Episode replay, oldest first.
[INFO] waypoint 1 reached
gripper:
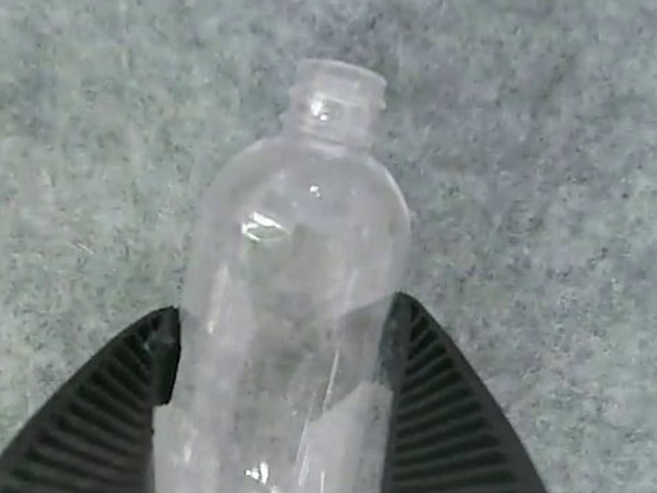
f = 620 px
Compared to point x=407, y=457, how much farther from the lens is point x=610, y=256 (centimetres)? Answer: 8.3
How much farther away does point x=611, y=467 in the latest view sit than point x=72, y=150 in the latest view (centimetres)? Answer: 4.1
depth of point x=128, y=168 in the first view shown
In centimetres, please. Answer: 15.4
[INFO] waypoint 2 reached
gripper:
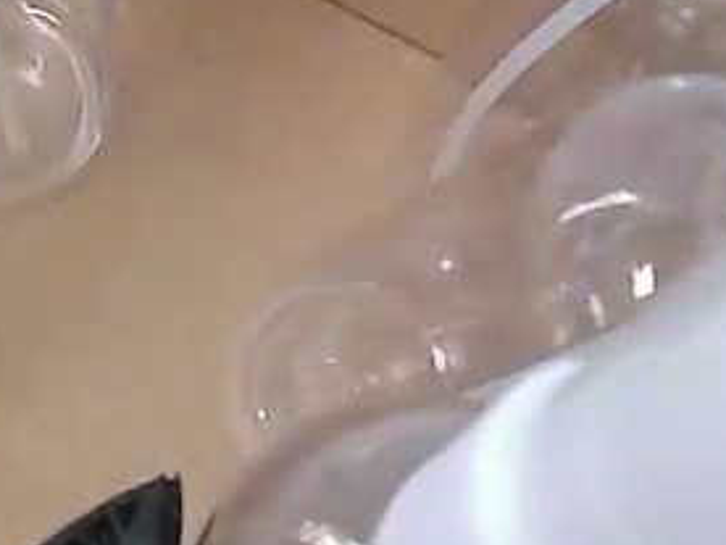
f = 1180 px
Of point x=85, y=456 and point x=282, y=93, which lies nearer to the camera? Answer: point x=85, y=456
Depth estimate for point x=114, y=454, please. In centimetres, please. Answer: 22.9
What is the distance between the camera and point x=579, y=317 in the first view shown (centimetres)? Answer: 18.1
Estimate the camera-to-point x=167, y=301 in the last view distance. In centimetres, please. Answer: 24.5
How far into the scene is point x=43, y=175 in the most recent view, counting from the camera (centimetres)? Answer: 24.5
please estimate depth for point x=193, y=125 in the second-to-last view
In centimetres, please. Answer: 15.5
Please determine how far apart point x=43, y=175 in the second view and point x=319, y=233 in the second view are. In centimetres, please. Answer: 5.9
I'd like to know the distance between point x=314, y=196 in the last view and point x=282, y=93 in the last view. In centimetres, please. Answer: 2.5
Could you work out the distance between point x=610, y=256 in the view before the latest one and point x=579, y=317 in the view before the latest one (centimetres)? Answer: 1.9
